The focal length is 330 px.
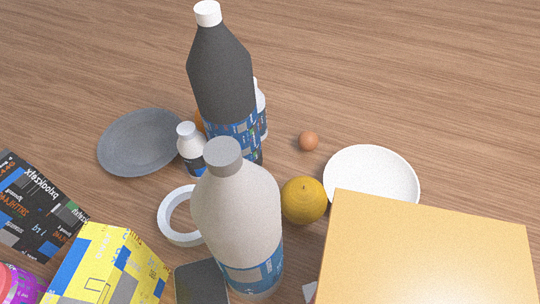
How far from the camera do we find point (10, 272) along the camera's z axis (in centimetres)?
43.7

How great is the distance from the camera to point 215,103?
0.45m

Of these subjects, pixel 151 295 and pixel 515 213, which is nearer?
pixel 151 295

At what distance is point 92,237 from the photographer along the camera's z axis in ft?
1.27

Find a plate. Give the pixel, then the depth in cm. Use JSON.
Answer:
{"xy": [139, 142], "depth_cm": 66.8}

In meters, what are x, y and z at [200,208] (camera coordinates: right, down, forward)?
(-0.062, 0.051, 0.299)

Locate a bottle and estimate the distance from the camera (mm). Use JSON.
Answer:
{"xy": [223, 82], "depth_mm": 421}

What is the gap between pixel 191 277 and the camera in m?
0.50

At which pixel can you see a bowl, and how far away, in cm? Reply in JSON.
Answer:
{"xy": [371, 173], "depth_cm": 60.0}

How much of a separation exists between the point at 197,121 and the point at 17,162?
0.28m

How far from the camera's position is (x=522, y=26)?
831 millimetres

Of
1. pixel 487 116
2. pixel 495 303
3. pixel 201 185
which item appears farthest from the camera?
pixel 487 116

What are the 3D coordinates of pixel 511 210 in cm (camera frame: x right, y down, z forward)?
(39.6, 9.6, 55.0)

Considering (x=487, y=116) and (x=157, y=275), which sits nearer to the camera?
(x=157, y=275)

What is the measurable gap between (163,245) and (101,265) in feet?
0.59

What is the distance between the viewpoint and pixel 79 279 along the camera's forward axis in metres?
0.36

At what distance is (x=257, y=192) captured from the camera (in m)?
0.29

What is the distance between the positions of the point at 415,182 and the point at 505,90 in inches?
13.73

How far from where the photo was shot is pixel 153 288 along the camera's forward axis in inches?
18.44

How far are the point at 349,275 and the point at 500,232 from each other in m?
0.18
